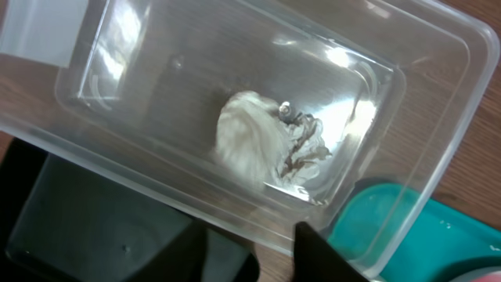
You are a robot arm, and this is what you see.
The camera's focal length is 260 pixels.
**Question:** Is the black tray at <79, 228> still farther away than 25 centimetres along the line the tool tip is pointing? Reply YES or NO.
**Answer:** NO.

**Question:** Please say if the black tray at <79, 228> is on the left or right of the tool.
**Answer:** Left.

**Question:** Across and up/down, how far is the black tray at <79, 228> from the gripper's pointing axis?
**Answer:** Left 19.7 centimetres / down 14.5 centimetres.

